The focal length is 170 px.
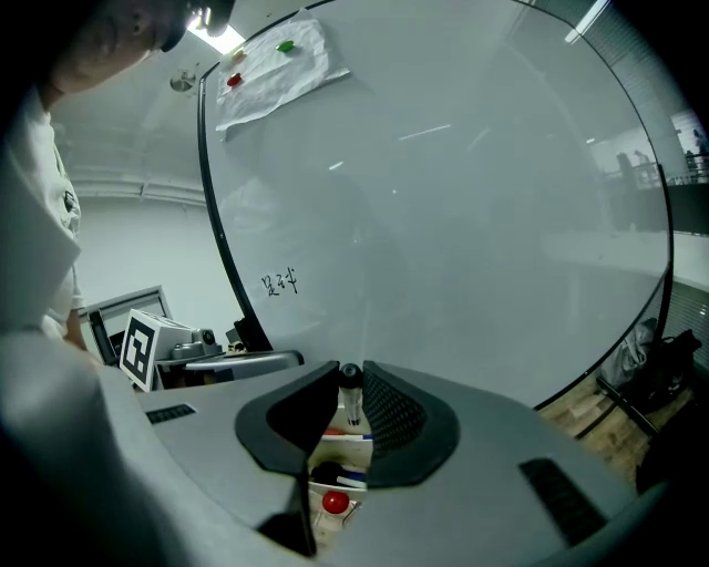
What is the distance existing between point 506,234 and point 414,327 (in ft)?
0.450

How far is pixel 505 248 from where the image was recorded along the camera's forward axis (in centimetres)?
13.4

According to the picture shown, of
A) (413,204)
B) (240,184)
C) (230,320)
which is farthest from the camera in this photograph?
(230,320)

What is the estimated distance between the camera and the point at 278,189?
0.164 m

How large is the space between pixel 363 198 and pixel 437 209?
0.070m

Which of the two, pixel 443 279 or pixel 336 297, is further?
pixel 336 297

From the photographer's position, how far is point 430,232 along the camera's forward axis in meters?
0.146

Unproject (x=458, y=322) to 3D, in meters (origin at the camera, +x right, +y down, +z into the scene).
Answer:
(0.111, 0.044, 0.159)

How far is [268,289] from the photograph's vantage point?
0.626ft

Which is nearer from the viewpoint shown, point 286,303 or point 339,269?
point 339,269

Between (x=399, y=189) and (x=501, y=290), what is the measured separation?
14.9 centimetres

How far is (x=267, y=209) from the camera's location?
0.171 meters

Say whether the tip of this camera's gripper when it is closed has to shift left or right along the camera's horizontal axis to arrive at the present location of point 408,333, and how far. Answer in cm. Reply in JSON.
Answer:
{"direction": "right", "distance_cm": 6.6}

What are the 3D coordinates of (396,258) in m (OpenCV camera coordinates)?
(0.041, -0.022, 0.157)

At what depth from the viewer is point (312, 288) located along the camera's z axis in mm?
179

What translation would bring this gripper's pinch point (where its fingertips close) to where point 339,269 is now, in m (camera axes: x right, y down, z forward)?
(-0.007, -0.065, 0.063)

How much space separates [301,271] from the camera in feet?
0.583

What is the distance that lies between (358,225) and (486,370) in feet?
0.769

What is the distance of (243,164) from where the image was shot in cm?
16.5

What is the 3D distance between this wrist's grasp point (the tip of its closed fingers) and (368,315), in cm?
7.3

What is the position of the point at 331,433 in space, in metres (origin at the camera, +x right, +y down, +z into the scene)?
(-0.035, 0.243, 0.212)

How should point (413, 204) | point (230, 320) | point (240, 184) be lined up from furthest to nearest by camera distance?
point (230, 320) → point (240, 184) → point (413, 204)

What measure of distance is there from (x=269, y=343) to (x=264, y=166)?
0.743ft

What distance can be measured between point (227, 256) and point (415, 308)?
0.799 ft

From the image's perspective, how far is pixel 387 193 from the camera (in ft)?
0.479

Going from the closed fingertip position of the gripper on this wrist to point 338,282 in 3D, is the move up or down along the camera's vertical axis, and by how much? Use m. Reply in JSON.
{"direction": "up", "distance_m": 0.051}

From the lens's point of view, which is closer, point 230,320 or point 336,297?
point 336,297
